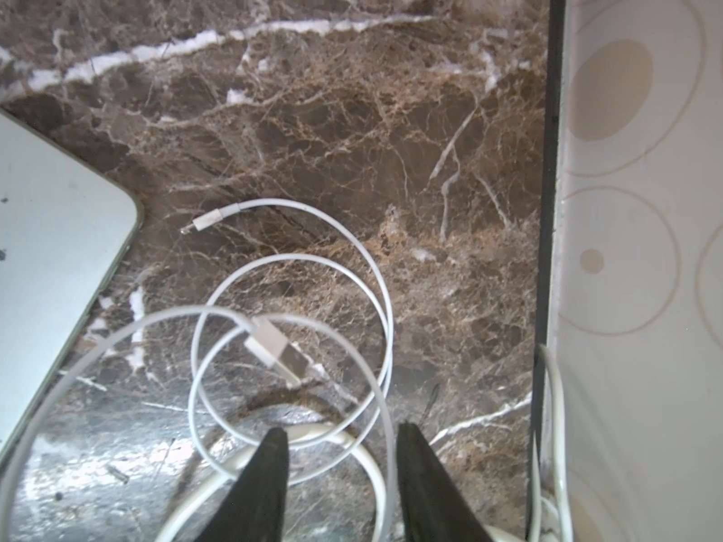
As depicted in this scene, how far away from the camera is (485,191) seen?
0.184 metres

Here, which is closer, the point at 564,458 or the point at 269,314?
the point at 269,314

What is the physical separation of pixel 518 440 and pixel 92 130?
299 mm

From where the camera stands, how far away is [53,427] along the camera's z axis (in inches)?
5.42

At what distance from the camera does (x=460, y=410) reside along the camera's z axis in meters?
0.203

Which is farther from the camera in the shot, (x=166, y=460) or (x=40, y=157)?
(x=166, y=460)

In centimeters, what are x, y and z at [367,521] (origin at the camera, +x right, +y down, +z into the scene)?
(0.3, 15.0, 19.6)

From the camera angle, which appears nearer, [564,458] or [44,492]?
[44,492]

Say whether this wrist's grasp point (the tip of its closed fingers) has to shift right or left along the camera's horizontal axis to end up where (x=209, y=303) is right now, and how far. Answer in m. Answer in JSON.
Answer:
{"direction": "left", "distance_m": 0.067}

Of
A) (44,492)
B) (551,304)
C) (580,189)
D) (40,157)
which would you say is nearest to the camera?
(40,157)

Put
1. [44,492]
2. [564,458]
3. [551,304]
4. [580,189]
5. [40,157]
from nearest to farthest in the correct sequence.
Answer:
[40,157] < [44,492] < [564,458] < [580,189] < [551,304]

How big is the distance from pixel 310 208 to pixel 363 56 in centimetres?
7.7

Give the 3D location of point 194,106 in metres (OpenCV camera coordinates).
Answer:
(-0.078, -0.071, 0.136)

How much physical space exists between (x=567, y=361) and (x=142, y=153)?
0.332 meters

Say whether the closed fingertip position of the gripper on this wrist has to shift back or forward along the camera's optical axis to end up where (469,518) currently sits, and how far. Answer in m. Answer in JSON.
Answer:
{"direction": "back", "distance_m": 0.033}

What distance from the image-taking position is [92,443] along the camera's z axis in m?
0.144

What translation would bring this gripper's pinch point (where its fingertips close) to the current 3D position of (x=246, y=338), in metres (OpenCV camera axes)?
(-0.056, -0.017, 0.062)

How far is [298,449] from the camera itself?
0.175 meters

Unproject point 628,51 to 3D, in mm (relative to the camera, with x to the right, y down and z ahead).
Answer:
(173, -133, 208)

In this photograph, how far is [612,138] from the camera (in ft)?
0.728

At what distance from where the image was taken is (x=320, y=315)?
16.7cm

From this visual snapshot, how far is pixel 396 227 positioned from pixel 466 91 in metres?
0.080

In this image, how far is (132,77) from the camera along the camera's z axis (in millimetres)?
127

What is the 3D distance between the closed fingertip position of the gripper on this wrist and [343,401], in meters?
0.086

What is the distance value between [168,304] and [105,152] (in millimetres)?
70

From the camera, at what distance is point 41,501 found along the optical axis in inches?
5.55

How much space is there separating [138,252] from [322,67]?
0.123 meters
